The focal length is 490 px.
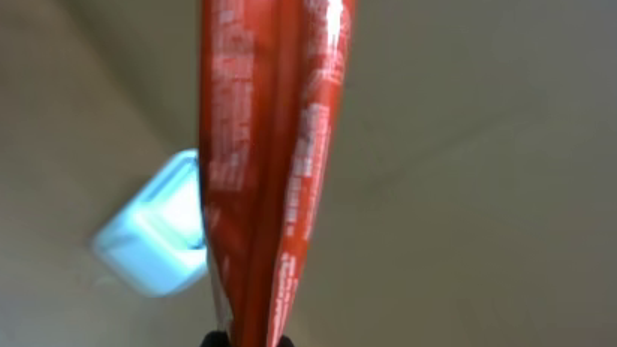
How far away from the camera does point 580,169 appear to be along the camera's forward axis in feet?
1.399

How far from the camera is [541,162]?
0.436 m

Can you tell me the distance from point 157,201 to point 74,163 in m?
0.109

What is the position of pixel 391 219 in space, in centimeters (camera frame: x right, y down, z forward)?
(8.4, 4.8, 51.6)

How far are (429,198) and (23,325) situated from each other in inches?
15.02

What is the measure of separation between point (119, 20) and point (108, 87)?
0.081 metres

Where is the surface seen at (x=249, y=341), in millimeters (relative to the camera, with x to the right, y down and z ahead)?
(-10, 28, 79)

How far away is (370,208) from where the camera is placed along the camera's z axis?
0.521 meters

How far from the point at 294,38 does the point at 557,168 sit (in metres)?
0.409

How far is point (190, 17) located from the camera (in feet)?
1.697

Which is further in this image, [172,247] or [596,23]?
[172,247]

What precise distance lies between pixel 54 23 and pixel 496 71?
0.479m

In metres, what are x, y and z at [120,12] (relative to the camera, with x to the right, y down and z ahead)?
(-0.221, -0.189, 0.551)

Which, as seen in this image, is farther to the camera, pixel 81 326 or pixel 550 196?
pixel 550 196

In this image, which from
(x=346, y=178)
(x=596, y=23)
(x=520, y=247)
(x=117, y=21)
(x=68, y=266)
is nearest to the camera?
(x=596, y=23)

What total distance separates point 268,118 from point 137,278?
0.428 metres

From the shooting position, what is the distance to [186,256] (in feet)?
1.459

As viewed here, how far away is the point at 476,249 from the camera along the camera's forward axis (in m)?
0.490

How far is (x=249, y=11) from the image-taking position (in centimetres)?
8.1

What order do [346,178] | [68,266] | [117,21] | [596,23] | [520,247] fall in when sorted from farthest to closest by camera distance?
[117,21]
[346,178]
[520,247]
[68,266]
[596,23]

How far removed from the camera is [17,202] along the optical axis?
41.3 cm

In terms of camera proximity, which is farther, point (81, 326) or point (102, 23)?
point (102, 23)

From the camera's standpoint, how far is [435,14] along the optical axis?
1.383 feet
